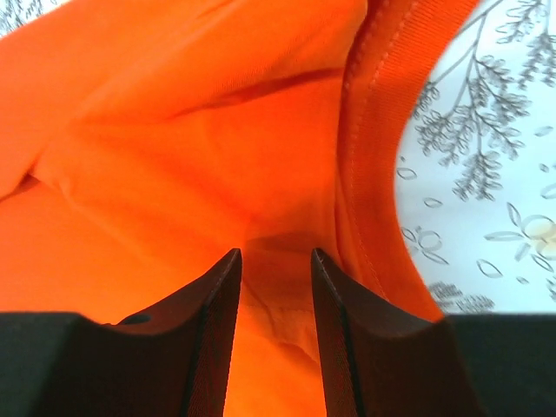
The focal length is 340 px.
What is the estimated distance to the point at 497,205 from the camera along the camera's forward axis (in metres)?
0.125

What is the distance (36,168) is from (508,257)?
0.755ft

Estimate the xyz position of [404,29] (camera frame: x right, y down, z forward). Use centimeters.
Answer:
(4.4, -6.3, 11.7)

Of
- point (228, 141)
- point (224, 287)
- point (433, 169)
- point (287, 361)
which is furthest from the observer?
point (287, 361)

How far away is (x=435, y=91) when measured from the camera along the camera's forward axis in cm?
12.2

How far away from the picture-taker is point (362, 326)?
68mm

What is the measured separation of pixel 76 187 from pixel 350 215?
137 mm

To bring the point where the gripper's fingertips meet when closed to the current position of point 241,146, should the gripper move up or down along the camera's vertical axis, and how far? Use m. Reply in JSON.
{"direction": "up", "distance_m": 0.048}

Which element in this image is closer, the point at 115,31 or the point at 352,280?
the point at 352,280

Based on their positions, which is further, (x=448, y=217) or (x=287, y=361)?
(x=287, y=361)

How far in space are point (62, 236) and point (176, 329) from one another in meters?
0.184

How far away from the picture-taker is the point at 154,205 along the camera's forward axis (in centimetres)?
16.9

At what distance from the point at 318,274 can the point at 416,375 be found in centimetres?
7.9

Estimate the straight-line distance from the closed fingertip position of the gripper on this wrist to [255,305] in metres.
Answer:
0.038

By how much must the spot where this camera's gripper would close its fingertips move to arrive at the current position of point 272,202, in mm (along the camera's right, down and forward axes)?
(-1, -23, 3)

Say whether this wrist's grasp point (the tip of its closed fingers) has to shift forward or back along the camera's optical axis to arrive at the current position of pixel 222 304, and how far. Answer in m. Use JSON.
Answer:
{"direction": "back", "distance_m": 0.050}

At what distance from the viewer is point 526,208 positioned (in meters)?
0.122

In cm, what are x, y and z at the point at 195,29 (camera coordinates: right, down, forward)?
(-3.2, -7.0, 13.0)

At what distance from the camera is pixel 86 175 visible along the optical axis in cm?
17.1

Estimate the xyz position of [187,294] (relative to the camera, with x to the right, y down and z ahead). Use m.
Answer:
(-0.025, 0.022, 0.094)

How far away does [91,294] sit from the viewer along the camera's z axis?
0.216 m

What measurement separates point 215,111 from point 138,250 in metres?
0.082

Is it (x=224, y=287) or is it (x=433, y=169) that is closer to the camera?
(x=224, y=287)

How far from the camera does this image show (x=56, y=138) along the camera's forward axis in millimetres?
173

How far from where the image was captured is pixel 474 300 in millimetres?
137

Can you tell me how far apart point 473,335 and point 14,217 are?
26.2cm

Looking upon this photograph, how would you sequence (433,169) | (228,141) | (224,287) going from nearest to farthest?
1. (224,287)
2. (433,169)
3. (228,141)
